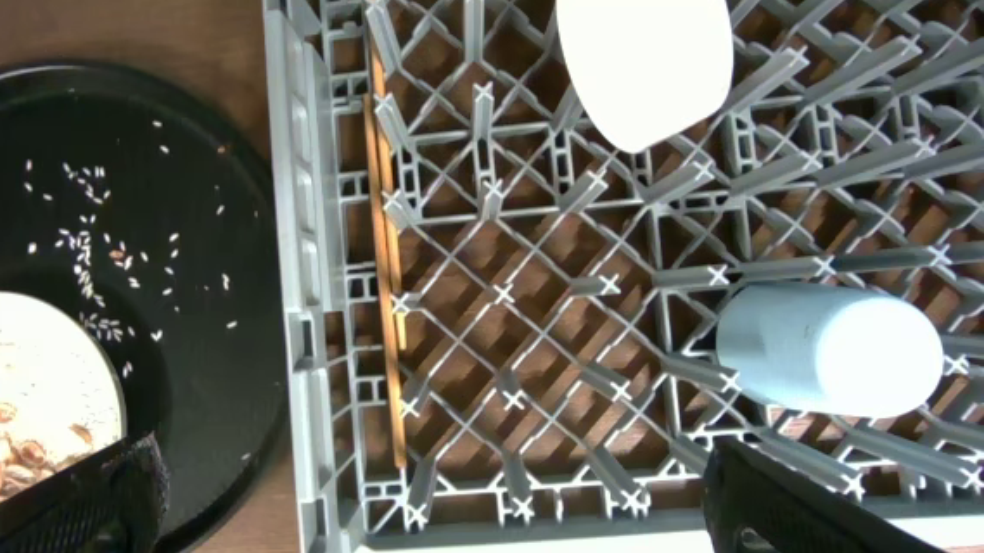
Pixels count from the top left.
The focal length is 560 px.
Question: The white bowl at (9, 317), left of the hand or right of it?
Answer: Left.

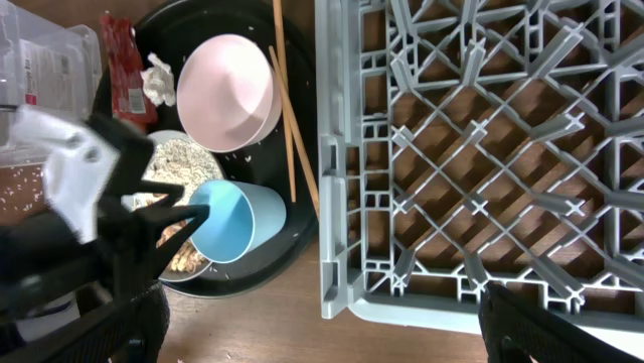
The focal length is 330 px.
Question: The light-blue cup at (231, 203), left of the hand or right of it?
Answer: Left.

